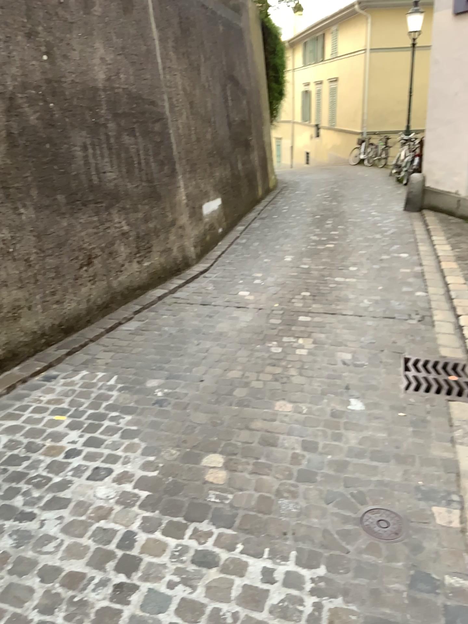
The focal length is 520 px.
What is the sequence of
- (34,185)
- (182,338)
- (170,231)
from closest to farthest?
(34,185) → (182,338) → (170,231)

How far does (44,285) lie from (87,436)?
1.29 metres

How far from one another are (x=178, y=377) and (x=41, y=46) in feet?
7.50

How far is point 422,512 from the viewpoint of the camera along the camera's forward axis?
2012mm

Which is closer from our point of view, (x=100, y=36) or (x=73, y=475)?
(x=73, y=475)

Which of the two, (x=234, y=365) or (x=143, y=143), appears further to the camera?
(x=143, y=143)

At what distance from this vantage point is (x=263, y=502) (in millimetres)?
2076

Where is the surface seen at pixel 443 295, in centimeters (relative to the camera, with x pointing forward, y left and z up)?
(441, -176, 13)

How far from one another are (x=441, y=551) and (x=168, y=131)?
4218 millimetres

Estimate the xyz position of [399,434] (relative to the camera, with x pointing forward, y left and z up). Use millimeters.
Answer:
(2506, -790, -593)

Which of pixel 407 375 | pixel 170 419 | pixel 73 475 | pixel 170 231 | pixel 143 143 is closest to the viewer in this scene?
pixel 73 475

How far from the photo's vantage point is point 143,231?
14.9 ft

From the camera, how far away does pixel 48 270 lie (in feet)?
11.3

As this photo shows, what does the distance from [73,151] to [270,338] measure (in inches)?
74.5

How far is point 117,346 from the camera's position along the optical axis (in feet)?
11.6

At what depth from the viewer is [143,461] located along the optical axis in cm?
233

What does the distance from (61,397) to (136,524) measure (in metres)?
1.13

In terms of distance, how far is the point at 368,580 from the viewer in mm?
1728

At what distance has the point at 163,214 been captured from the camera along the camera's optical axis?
15.9 ft

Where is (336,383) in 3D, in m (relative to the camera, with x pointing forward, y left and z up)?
(3.00, -0.58, -0.42)

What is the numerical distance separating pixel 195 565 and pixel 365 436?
107 cm

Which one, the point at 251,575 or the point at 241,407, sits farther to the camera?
the point at 241,407

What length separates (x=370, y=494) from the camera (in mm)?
2104
